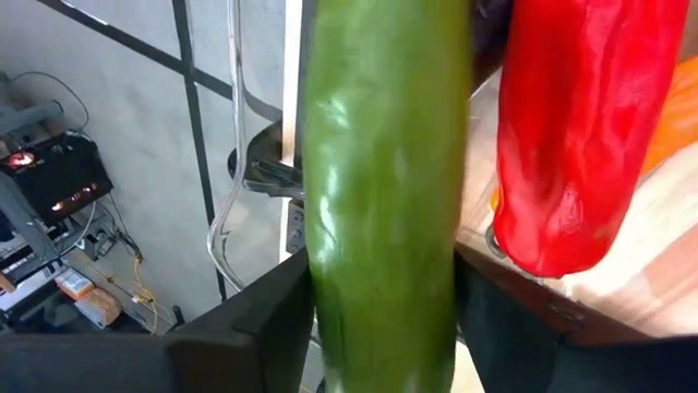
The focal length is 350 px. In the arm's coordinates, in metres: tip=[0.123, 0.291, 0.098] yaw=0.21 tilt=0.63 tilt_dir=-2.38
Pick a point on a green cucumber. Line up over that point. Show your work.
Green cucumber: at (382, 197)
Going straight down, the gripper lands at: (384, 261)
Offset right in the picture ≈ 0.003 m
Offset up in the picture ≈ 0.034 m
Picture right, in the arm's axes = (cos(yaw), sin(yaw)) = (cos(0.21), sin(0.21)) = (0.978, 0.208)
Picture up, in the arm's axes = (-sin(yaw), cos(yaw)) = (-0.208, 0.978)
Move = offset right · picture right + offset up · picture up = 0.003 · (0.978, 0.208) + 0.034 · (-0.208, 0.978) = (-0.004, 0.034) m
Goal = tip + move = (0.123, 0.291) + (-0.004, 0.034) = (0.119, 0.325) m
Length of the move = √((-0.004)² + 0.034²) = 0.034 m
Lined up already (within 0.02 m)? 0.034 ≥ 0.02, so no
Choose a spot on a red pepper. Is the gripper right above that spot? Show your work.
Red pepper: at (578, 131)
Going straight down, the gripper lands at: (384, 261)
Offset right in the picture ≈ 0.038 m
Offset up in the picture ≈ 0.035 m
Picture right, in the arm's axes = (cos(yaw), sin(yaw)) = (cos(0.21), sin(0.21)) = (0.978, 0.208)
Picture up, in the arm's axes = (-sin(yaw), cos(yaw)) = (-0.208, 0.978)
Move = offset right · picture right + offset up · picture up = 0.038 · (0.978, 0.208) + 0.035 · (-0.208, 0.978) = (0.030, 0.042) m
Goal = tip + move = (0.123, 0.291) + (0.030, 0.042) = (0.153, 0.333) m
Length of the move = √(0.030² + 0.042²) = 0.052 m
Lined up (within 0.02 m)? 0.052 ≥ 0.02, so no
